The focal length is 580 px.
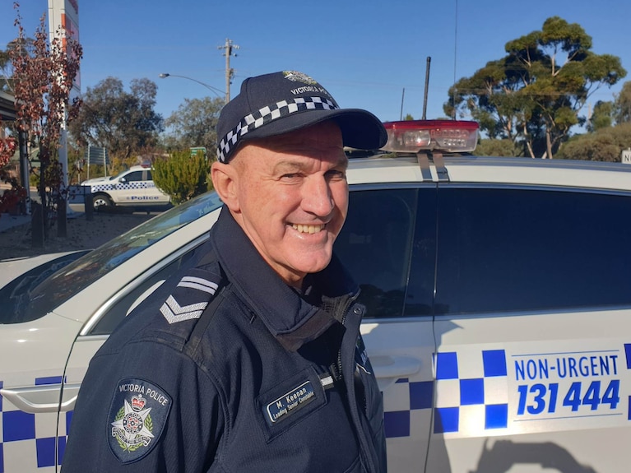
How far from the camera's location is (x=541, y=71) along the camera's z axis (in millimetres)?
31670

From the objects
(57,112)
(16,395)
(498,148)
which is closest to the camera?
(16,395)

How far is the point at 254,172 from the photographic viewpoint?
1.28 meters

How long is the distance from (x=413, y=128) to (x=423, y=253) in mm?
589

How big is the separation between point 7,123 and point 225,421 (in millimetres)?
19043

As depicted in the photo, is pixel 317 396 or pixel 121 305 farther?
pixel 121 305

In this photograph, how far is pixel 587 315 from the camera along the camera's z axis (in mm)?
2151

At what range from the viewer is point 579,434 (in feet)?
6.77

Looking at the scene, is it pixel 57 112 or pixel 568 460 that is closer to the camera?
pixel 568 460

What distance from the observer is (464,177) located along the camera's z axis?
7.52 feet

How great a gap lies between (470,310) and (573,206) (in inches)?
23.9

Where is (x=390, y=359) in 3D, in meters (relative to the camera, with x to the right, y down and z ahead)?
(0.26, 0.42, 1.99)

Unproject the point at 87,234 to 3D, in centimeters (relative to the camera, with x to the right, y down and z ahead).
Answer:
(-538, -6, 1360)

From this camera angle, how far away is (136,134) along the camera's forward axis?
38480mm

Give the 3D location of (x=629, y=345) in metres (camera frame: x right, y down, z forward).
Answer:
(1.12, 0.39, 2.10)

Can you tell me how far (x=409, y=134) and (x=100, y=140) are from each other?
39816 mm

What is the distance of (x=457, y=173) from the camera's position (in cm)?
230

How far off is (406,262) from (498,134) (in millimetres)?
35069

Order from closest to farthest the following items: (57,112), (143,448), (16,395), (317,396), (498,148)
(143,448) → (317,396) → (16,395) → (57,112) → (498,148)

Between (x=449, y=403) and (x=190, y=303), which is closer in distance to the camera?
(x=190, y=303)

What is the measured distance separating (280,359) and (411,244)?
3.88ft

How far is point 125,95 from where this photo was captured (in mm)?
37719

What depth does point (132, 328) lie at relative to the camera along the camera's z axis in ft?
3.49
